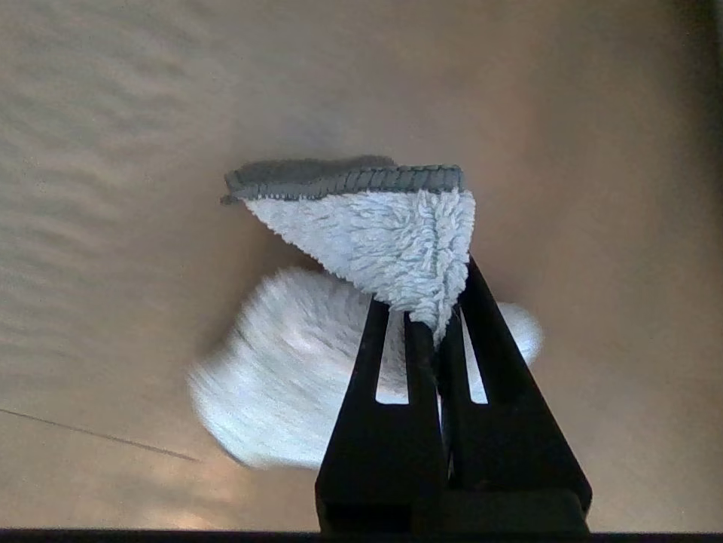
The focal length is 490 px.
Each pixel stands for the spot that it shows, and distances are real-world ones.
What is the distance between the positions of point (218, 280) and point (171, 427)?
8.0 cm

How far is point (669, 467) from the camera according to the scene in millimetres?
324

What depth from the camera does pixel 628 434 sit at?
313 mm

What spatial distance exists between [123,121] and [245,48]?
6.7 cm

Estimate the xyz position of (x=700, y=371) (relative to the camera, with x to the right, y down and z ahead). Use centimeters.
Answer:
(23.0, 6.8, 31.8)

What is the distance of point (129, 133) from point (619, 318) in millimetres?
295

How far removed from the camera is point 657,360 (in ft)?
1.017

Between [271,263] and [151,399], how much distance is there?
92 mm

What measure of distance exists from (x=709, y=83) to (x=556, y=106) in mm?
107

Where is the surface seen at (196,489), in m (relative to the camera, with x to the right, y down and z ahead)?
(-0.087, 0.115, 0.260)

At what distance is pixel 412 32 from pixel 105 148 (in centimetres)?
16.0

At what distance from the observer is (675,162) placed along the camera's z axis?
0.293 meters

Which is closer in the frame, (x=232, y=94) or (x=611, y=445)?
(x=232, y=94)

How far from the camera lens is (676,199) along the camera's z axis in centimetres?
29.7

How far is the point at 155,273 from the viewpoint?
0.245 meters

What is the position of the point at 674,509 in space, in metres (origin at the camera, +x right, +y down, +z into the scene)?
(0.223, 0.169, 0.332)

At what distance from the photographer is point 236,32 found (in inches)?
9.35

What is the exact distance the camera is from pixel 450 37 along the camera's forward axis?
0.254 meters

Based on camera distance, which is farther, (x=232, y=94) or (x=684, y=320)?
(x=684, y=320)

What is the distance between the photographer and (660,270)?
0.992 feet

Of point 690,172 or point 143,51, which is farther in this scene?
point 690,172
